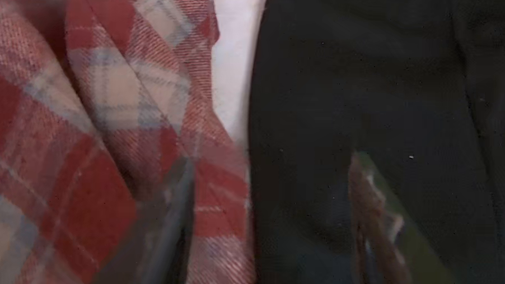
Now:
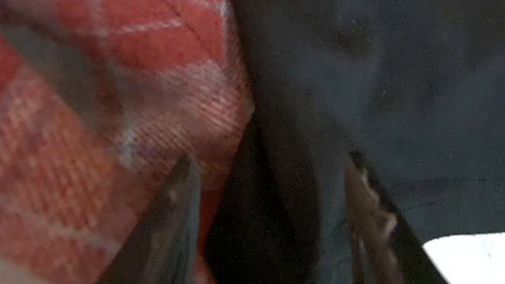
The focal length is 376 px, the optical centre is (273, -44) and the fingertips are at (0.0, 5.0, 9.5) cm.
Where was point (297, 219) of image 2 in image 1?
out of view
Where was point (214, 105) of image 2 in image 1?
[234, 266]
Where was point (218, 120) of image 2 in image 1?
[236, 279]
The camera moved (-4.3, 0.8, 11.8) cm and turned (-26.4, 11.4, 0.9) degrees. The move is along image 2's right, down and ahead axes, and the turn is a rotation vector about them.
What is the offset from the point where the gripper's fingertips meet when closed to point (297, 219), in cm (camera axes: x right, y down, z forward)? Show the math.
In image 1: out of view, so can't triangulate
Estimated depth ~ 11.5 cm
Right of the camera ~ 0.8 cm
Down from the camera ~ 7.5 cm
Offset = (right, down, depth) - fingertips = (0.8, 7.5, 11.5) - (0.0, 5.0, 9.5) = (0.8, 2.5, 2.0) cm
Between the fingers? no
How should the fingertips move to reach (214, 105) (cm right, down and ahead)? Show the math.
In image 1: (234, 266)
Lens distortion: small, but non-square pixels can throw off triangulation
Estimated depth ~ 11.2 cm
Right of the camera ~ -1.8 cm
Down from the camera ~ 4.1 cm
Offset = (right, down, depth) - fingertips = (-1.8, 4.1, 11.2) - (0.0, 5.0, 9.5) = (-1.8, -0.9, 1.7) cm
Between the fingers? no
